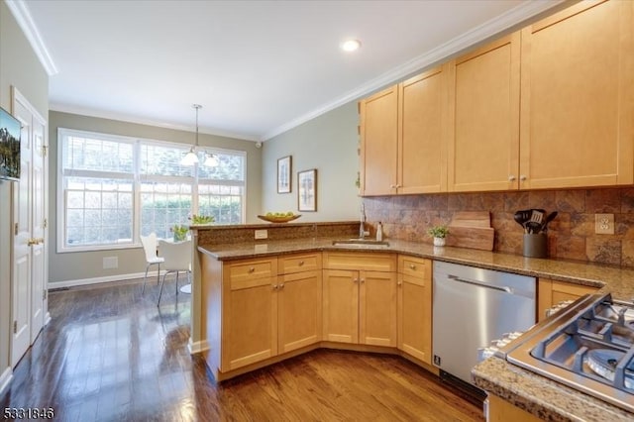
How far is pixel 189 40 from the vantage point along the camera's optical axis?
2596 mm

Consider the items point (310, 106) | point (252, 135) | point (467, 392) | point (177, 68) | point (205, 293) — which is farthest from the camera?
point (252, 135)

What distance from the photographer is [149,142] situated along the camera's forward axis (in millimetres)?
4984

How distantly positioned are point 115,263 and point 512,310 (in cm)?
525

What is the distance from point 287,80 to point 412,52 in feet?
4.56

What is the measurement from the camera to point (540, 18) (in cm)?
213

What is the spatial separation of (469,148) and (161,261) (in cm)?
393

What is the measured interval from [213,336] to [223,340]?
0.66 feet

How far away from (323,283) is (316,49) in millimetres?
2112

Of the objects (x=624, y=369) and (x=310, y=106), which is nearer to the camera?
(x=624, y=369)

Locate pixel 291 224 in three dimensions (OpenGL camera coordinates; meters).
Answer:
(-0.25, -0.13, -2.96)

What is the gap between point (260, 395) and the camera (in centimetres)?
196

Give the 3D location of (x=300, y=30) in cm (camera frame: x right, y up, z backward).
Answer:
(-13, 148, -245)

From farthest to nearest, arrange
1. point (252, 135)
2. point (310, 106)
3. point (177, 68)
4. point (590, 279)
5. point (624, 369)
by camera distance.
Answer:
point (252, 135) > point (310, 106) > point (177, 68) > point (590, 279) > point (624, 369)

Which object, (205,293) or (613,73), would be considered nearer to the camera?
(613,73)

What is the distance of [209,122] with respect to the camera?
16.6 ft

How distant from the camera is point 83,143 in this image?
178 inches

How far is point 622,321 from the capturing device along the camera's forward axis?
2.73ft

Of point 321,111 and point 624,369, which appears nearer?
point 624,369

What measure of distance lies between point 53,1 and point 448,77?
294 centimetres

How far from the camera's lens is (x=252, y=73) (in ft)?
10.7

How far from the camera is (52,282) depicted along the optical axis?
427 centimetres

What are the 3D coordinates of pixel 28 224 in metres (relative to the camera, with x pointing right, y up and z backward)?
(-2.44, -0.11, -2.53)
